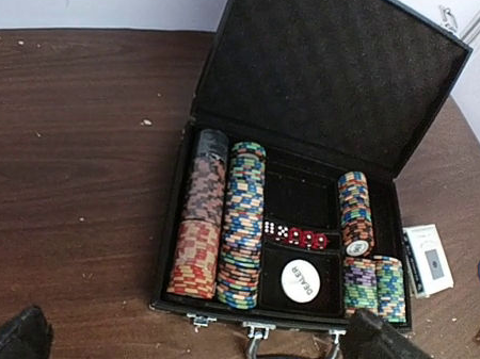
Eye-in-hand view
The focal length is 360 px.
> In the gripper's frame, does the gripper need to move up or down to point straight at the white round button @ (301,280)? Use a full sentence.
In the gripper frame, pointing straight at the white round button @ (301,280) requires the gripper to move down.
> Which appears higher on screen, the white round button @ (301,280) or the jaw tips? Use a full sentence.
In the shot, the white round button @ (301,280) appears higher than the jaw tips.
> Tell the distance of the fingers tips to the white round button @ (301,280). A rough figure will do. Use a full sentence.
The white round button @ (301,280) lies roughly 0.29 m from the fingertips.
